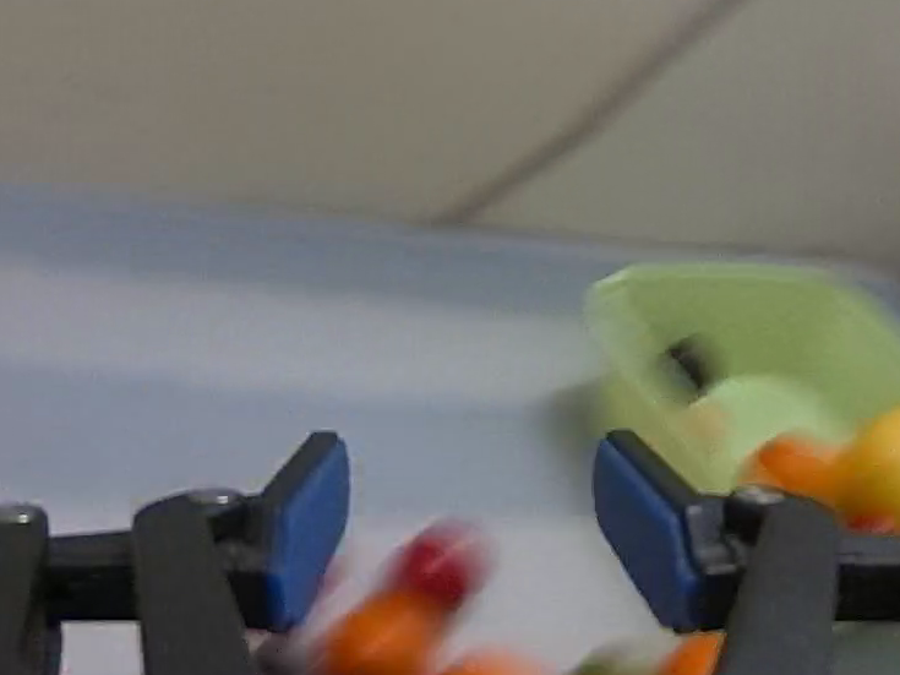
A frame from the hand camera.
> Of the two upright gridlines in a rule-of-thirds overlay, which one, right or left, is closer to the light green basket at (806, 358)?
right
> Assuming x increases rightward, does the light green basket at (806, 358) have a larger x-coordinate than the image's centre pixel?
yes
